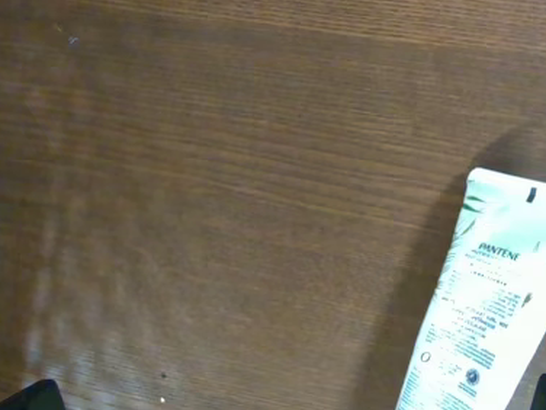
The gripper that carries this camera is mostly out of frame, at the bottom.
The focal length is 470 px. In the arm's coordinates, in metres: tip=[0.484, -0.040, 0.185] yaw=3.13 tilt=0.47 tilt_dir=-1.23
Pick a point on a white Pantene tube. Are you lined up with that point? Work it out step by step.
White Pantene tube: at (530, 227)
Spot straight below the gripper: (354, 286)
Offset right in the picture ≈ 0.089 m
Offset up in the picture ≈ 0.037 m
Picture right, in the arm's axes = (cos(yaw), sin(yaw)) = (cos(3.13), sin(3.13)) = (-1.000, 0.012)
Picture up, in the arm's axes = (-sin(yaw), cos(yaw)) = (-0.012, -1.000)
Move = offset right · picture right + offset up · picture up = 0.089 · (-1.000, 0.012) + 0.037 · (-0.012, -1.000) = (-0.089, -0.036) m
New position = tip + move = (0.484, -0.040) + (-0.089, -0.036) = (0.395, -0.076) m
Length of the move = √((-0.089)² + (-0.036)²) = 0.096 m
Lined up (within 0.02 m)? 0.096 ≥ 0.02, so no
